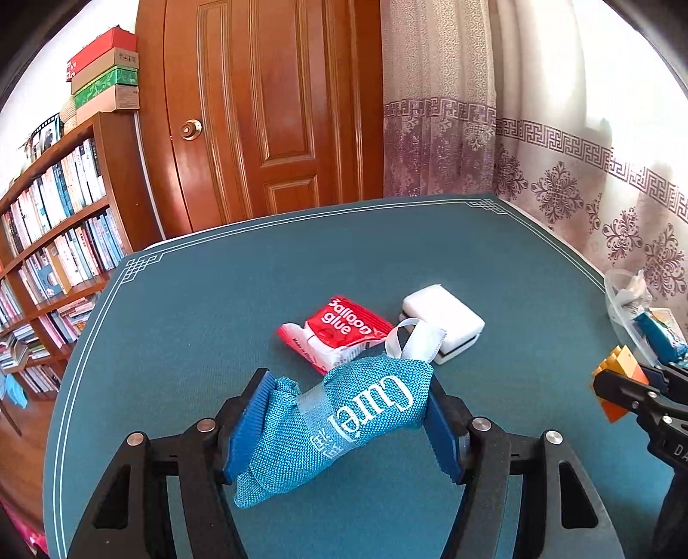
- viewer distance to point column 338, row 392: 9.6 cm.
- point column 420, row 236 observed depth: 35.3 cm.
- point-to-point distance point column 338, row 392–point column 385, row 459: 8.7 cm.
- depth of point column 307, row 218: 40.2 cm.
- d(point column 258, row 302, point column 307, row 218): 19.7 cm.
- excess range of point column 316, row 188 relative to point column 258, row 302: 61.3 cm.
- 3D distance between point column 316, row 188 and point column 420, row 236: 64.3 cm.
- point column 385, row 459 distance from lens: 14.6 cm.
